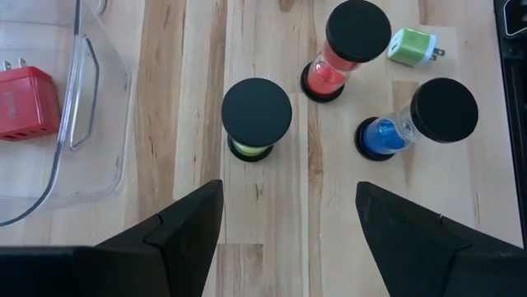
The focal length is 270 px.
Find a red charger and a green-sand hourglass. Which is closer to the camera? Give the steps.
Red charger: at (26, 104), depth ≈ 22.9 cm
Green-sand hourglass: at (256, 118), depth ≈ 17.3 cm
Compare the depths: 17.3 < 22.9
Answer: green-sand hourglass
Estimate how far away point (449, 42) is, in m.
0.305
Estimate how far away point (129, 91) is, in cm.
26.8
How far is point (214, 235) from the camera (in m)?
0.094
